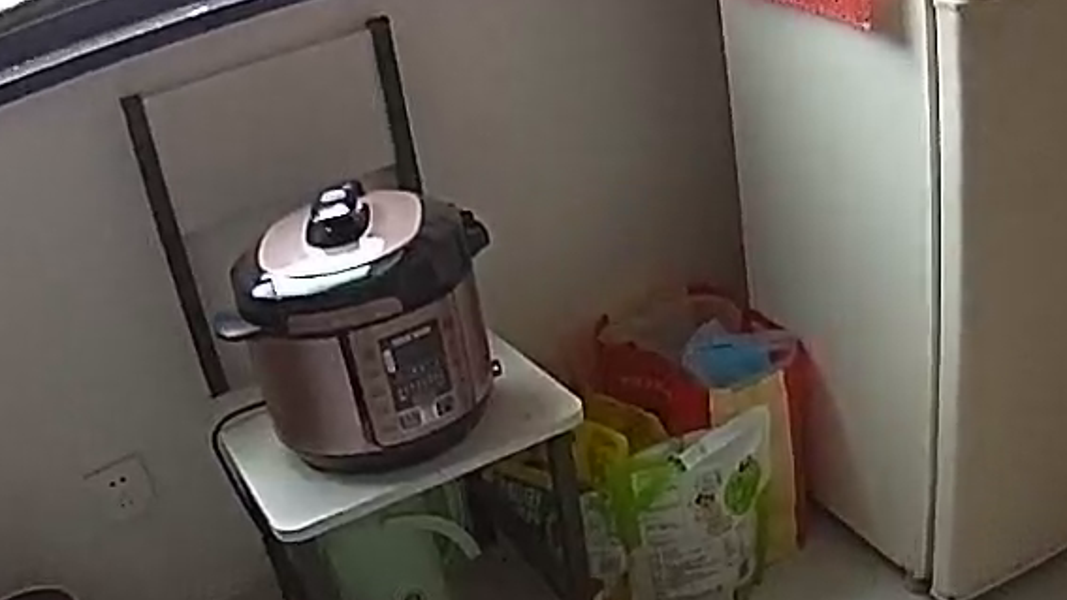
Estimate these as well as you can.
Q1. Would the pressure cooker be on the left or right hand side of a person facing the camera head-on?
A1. right

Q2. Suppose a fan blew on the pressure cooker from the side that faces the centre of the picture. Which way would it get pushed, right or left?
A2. left

